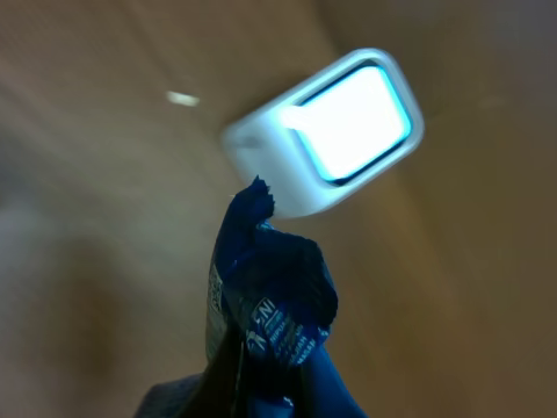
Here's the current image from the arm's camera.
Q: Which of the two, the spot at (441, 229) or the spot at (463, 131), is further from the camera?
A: The spot at (441, 229).
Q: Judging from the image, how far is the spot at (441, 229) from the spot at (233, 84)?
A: 11 inches.
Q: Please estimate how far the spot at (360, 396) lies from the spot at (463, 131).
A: 11 inches.
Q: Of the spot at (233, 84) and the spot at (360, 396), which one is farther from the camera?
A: The spot at (360, 396).
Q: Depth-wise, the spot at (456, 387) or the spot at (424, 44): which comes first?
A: The spot at (424, 44).
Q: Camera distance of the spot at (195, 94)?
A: 12 inches.
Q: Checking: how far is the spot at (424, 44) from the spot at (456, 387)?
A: 15 inches.
